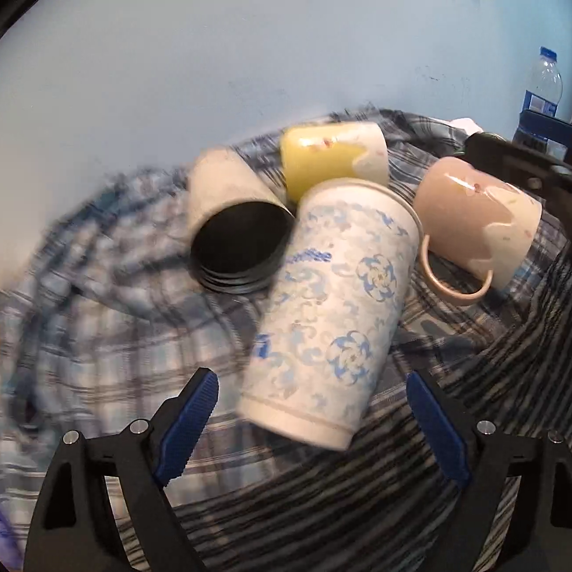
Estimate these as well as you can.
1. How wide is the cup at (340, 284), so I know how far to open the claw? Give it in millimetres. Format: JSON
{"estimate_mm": 65}
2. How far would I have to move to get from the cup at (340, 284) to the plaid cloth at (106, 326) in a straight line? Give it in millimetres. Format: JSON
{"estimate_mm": 237}
